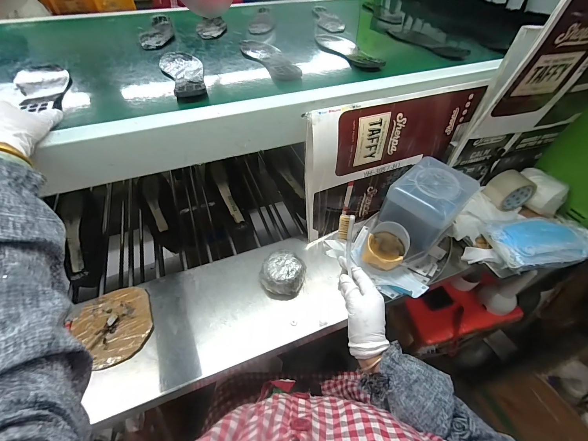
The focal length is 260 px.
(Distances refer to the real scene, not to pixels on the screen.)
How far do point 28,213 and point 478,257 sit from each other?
0.780 m

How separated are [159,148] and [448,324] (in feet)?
2.860

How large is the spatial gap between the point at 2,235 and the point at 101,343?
364 millimetres

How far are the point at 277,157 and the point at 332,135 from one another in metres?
0.353

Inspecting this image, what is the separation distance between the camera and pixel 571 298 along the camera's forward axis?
0.918m

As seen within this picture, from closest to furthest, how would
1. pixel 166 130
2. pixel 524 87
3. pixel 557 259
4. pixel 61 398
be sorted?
pixel 61 398 < pixel 166 130 < pixel 524 87 < pixel 557 259

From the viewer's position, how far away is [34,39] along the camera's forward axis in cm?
69.1

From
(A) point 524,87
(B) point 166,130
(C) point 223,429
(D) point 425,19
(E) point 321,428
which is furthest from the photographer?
(D) point 425,19

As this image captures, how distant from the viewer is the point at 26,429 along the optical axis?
164 millimetres

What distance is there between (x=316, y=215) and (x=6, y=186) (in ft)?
1.658

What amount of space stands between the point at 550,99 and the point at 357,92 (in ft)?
1.388

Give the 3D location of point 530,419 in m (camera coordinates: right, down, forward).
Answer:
(0.740, 0.622, 0.815)

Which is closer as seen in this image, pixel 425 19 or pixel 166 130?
pixel 166 130

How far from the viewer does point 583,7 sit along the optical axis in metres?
0.465

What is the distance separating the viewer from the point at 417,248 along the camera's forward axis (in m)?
0.596

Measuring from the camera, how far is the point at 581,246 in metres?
0.581

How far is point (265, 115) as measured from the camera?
1.471 ft

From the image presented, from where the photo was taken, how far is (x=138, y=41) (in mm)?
667

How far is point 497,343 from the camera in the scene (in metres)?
1.024

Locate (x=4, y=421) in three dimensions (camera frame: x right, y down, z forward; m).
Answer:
(-0.174, 0.120, 0.157)

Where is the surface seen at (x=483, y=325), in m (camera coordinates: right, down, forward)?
(0.562, 0.310, 0.772)

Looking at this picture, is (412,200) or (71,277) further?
(71,277)
